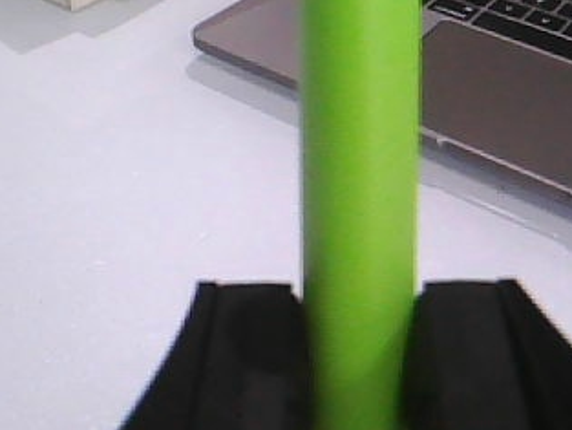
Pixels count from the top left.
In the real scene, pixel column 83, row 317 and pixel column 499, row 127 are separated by seventeen centimetres, point to point.
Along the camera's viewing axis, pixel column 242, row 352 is ten centimetres out.
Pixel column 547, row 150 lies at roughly thirty-four centimetres from the camera.
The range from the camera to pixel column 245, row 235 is thirty-one centimetres.
